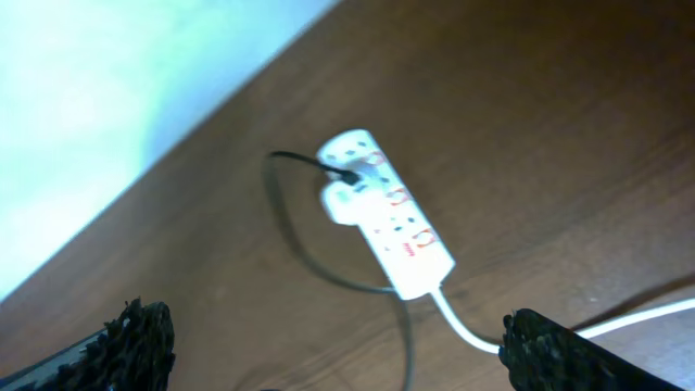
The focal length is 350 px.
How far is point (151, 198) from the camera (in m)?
0.577
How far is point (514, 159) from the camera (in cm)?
38.1
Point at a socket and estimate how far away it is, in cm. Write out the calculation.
Position in the image: (373, 205)
Endpoints: (328, 141), (428, 292)
Span in the image = sqrt((428 - 328)^2 + (292 - 141)^2) = 181 px
Actual span ≈ 21.2 cm
Distance from the camera = focal length * actual span / span in the image = 350 * 21.2 / 181 = 41.0 cm
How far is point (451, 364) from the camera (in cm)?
36.6
